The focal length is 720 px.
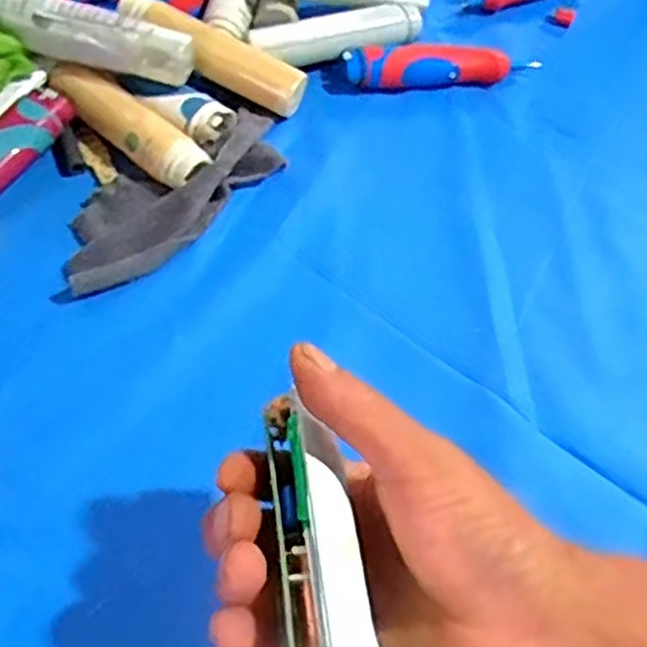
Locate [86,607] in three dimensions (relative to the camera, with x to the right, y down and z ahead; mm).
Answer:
(-108, 129, 332)

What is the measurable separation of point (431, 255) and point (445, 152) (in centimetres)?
9.5

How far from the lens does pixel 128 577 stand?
342mm

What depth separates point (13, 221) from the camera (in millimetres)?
459

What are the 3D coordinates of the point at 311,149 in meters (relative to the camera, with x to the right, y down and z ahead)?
(-0.008, -0.121, 0.496)

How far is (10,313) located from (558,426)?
1.036 feet

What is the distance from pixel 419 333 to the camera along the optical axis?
16.54 inches

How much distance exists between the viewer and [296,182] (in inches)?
18.73

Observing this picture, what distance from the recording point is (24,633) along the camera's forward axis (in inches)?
12.74

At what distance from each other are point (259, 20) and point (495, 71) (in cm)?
18.6

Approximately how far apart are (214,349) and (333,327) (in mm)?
71

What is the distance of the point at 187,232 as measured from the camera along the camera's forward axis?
441 millimetres

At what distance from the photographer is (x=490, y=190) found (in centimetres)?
49.0

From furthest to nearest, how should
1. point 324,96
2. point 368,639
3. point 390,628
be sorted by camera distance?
point 324,96, point 390,628, point 368,639

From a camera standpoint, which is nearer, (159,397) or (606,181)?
(159,397)

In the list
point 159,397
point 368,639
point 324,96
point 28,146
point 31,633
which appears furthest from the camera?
point 324,96

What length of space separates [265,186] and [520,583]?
1.010ft

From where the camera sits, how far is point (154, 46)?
46.5 centimetres

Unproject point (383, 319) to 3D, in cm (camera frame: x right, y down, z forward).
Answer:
(3.6, -0.2, 42.5)

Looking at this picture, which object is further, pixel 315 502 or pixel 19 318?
pixel 19 318

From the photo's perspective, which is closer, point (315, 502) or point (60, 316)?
point (315, 502)

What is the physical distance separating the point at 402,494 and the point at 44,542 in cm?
19.5

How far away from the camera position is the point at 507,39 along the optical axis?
0.564m
